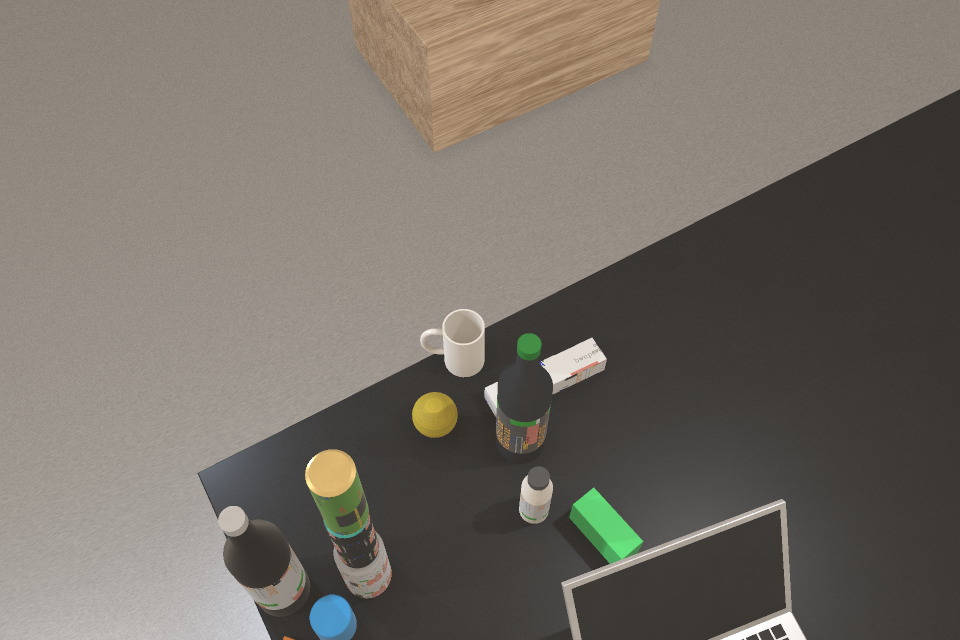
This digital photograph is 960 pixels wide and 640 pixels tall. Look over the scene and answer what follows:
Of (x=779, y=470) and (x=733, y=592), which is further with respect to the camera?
(x=779, y=470)

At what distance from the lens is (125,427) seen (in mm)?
2231

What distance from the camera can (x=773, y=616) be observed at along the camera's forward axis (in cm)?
120.3

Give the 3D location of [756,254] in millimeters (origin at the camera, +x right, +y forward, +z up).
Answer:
(486, 1541, 115)

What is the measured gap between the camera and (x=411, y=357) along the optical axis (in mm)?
2337

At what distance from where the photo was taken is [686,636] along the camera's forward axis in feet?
3.831

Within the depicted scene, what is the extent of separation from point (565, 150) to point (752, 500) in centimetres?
162.9

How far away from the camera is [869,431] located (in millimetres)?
1364

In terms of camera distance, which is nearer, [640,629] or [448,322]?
[640,629]

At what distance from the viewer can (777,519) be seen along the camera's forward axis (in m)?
1.135

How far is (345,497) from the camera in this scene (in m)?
0.921

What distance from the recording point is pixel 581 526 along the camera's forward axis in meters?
1.266

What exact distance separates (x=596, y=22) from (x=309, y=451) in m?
1.807

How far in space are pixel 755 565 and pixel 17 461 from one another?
183.0cm

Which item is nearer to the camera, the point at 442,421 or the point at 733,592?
the point at 733,592

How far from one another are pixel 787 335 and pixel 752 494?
0.294 meters

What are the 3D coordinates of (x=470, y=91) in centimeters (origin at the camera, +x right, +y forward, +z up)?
(-2.8, 258.3, 67.3)

